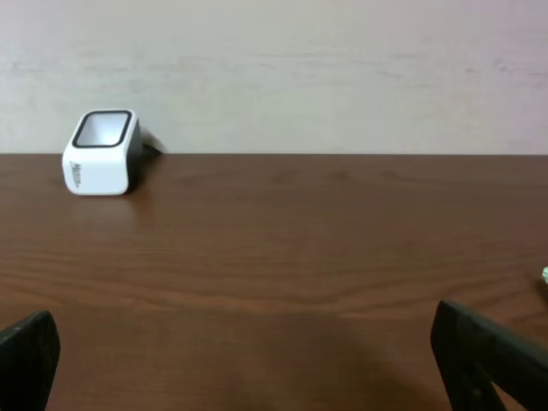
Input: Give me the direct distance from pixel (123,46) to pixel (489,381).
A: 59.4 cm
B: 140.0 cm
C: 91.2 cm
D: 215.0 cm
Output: A
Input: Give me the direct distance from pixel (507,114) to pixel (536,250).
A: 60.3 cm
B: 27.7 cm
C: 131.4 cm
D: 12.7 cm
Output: B
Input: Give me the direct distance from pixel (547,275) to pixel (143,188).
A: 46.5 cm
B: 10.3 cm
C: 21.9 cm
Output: A
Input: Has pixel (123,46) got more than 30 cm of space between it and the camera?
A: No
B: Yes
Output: B
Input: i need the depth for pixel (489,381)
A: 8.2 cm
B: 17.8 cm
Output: A
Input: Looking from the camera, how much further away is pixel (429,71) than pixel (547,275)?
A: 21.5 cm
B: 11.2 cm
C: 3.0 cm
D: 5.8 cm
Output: A
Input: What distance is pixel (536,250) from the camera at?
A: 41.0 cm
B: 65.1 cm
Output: A
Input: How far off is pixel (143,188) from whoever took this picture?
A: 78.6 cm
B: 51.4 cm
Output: B
